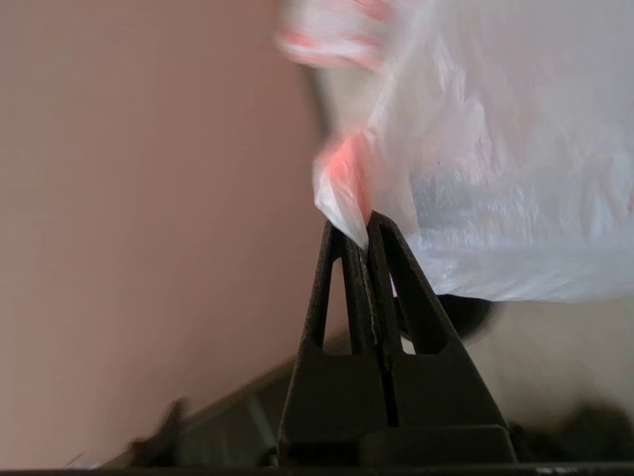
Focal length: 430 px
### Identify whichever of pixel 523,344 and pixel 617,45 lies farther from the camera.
pixel 523,344

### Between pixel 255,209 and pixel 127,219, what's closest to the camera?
pixel 127,219

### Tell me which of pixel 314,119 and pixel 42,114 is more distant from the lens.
pixel 314,119

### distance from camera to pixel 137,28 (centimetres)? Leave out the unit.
75.4

